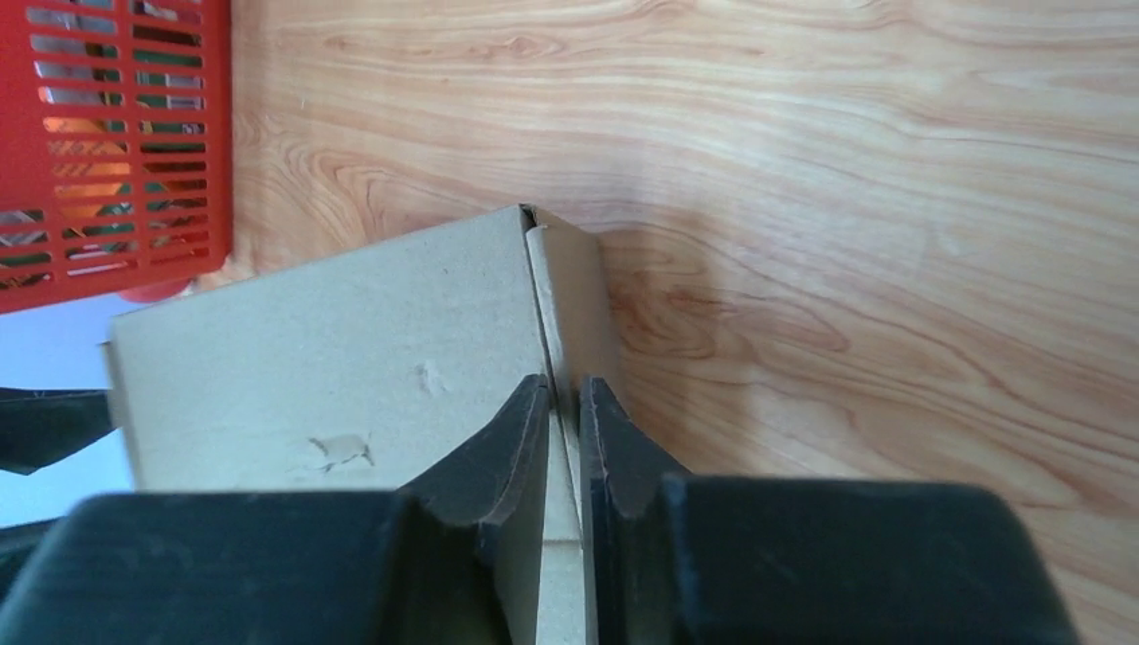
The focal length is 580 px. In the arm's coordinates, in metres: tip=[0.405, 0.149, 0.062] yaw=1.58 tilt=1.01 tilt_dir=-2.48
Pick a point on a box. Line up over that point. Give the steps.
Box: at (336, 363)
Where the gripper would land: (652, 359)
Error right in the picture: about -0.059 m
Error up in the picture: about 0.003 m
Picture right, in the arm's axes = (cos(yaw), sin(yaw)) = (cos(1.58), sin(1.58)) = (-0.009, 1.000)
Picture up, in the arm's axes = (-sin(yaw), cos(yaw)) = (-1.000, -0.009)
Move = error right * picture right + error up * picture up = -0.059 * (-0.009, 1.000) + 0.003 * (-1.000, -0.009) = (-0.002, -0.059) m
New position = tip + move = (0.405, 0.149) + (-0.002, -0.059) = (0.403, 0.090) m
Distance to move = sqrt((-0.002)^2 + (-0.059)^2) = 0.059 m
Lined up already (within 0.02 m)? 0.059 >= 0.02, so no
